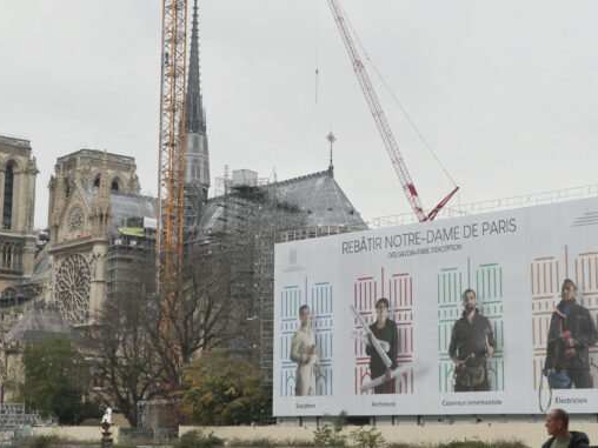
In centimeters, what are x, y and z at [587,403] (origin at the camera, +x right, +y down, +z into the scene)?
(1360, 848, 5131)

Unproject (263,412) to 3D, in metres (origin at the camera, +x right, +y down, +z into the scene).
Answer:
(-2.24, 11.73, 68.09)

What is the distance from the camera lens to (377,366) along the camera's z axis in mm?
60273

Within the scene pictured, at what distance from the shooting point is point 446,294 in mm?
57739

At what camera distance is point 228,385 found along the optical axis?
220 feet

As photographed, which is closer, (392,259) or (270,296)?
(392,259)

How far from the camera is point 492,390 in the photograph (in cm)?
5503

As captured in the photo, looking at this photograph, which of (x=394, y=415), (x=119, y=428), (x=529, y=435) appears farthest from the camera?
(x=119, y=428)

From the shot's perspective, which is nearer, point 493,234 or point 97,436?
point 493,234

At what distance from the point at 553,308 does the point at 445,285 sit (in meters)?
6.59

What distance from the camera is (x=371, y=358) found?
2394 inches

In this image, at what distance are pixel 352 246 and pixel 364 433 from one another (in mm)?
15838

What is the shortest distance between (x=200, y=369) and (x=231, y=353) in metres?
7.81

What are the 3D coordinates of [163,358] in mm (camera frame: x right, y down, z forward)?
(-9594, 9471, 77222)

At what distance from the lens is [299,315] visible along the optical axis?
215 feet

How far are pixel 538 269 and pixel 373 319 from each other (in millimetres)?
10875

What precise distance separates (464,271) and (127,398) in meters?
32.0

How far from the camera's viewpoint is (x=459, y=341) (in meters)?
56.7

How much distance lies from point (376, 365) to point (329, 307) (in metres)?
5.16

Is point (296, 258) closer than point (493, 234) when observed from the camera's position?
No

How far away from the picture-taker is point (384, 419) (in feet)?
198

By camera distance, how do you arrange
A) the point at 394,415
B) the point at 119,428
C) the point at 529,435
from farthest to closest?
the point at 119,428 → the point at 394,415 → the point at 529,435

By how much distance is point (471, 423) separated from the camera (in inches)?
2141
